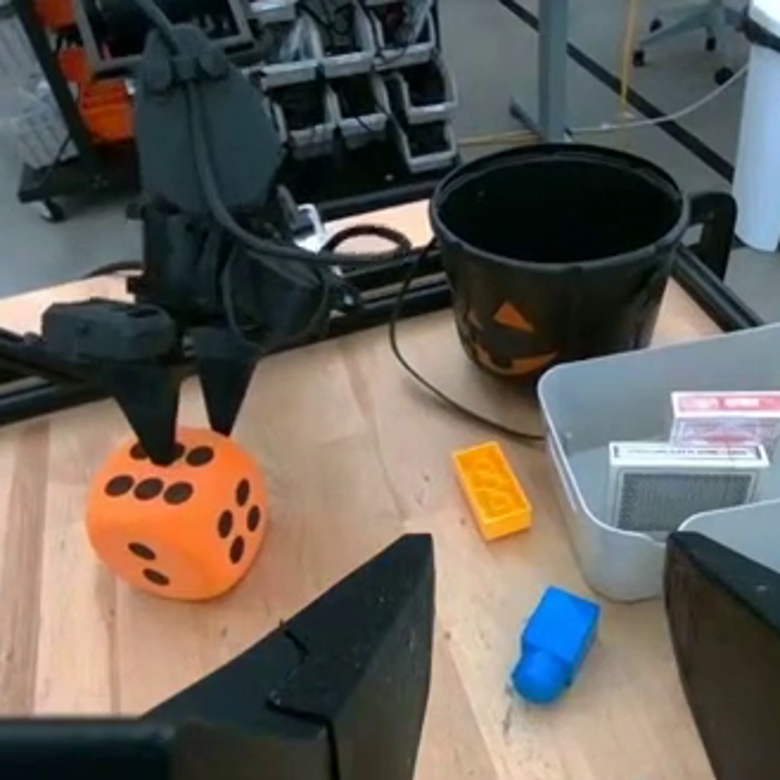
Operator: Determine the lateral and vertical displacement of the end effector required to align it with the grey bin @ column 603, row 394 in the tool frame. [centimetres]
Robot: To line the gripper up with the grey bin @ column 603, row 394 in its own frame, it should move 7.5 cm right and 10.0 cm down.
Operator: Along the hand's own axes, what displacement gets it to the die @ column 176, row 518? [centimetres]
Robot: In gripper coordinates, the offset from the fingertips to the die @ column 176, row 518 is 17.9 cm left, 14.2 cm down and 29.1 cm forward.
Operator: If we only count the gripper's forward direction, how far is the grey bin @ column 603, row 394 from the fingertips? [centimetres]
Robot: Close to 38.6 cm.
